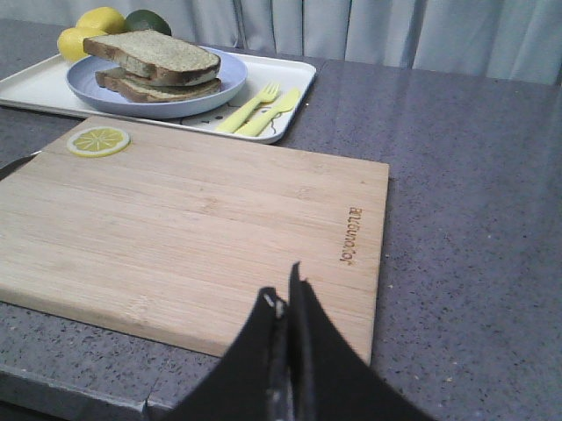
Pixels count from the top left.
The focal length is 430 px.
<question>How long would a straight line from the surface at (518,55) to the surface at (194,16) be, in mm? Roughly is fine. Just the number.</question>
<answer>542</answer>
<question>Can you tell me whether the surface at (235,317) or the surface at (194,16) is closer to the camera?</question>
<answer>surface at (235,317)</answer>
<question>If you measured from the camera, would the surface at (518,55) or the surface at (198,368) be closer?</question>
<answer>surface at (198,368)</answer>
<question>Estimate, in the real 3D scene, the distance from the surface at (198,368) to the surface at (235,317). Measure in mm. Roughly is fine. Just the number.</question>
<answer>36</answer>
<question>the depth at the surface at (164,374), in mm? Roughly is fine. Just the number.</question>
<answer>255</answer>
